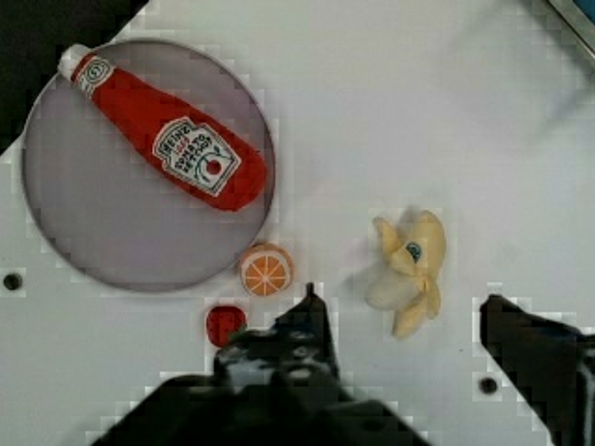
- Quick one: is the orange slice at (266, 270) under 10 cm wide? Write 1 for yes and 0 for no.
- 1
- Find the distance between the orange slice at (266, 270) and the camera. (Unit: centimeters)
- 54.4 cm
